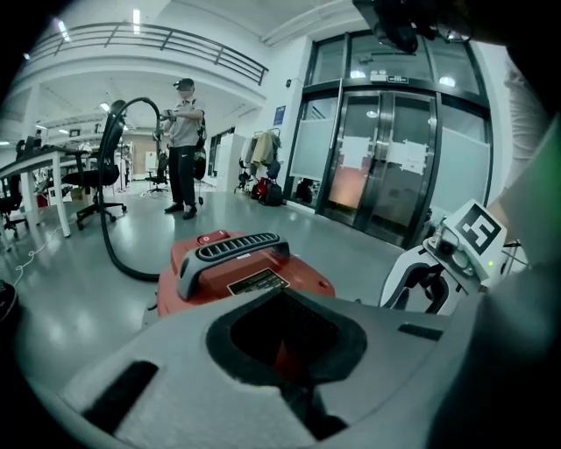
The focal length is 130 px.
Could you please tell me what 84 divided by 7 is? 84 divided by 7 is 12.
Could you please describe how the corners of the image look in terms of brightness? Dark, with heavy vignetting
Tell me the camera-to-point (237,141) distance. 10.7 feet
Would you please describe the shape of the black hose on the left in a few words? A long, curved loop
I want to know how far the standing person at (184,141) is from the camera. 3.8 feet
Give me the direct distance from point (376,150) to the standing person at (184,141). 8.9 feet
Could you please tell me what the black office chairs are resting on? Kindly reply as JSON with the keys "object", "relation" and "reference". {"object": "black office chairs", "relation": "on", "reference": "floor"}
